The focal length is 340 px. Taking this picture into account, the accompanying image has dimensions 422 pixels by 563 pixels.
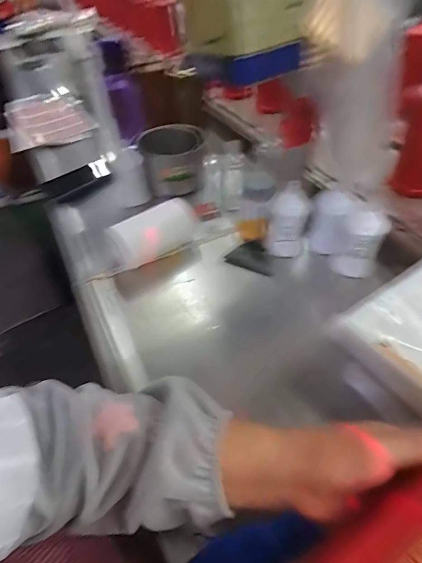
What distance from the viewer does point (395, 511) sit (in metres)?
0.218

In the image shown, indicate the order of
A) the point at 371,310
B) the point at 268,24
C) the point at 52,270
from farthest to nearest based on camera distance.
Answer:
the point at 52,270 → the point at 371,310 → the point at 268,24

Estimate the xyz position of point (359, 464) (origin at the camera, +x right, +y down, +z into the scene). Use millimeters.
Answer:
(98, 121, 227)

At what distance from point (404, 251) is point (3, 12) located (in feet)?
7.882

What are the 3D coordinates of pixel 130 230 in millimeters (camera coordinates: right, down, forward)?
(-132, -83, 562)

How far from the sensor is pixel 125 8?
1.226 meters

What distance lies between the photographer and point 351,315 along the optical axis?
39.3 centimetres

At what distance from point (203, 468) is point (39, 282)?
5.346 ft

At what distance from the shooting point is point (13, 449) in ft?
0.741

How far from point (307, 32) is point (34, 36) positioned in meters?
2.019

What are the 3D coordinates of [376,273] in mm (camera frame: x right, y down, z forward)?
(254, -12, 524)

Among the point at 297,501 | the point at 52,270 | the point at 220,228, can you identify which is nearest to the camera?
the point at 297,501

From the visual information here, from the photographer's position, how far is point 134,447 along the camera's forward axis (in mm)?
248

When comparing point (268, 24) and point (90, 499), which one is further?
point (268, 24)

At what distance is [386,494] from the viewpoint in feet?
0.736

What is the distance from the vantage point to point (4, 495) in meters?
0.208

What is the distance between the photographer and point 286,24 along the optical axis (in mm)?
355

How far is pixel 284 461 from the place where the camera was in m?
0.235

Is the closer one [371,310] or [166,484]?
[166,484]

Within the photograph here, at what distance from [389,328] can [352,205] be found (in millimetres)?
190

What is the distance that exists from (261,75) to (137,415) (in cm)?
37.1

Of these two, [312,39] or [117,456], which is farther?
[312,39]

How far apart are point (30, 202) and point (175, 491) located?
7.208 ft
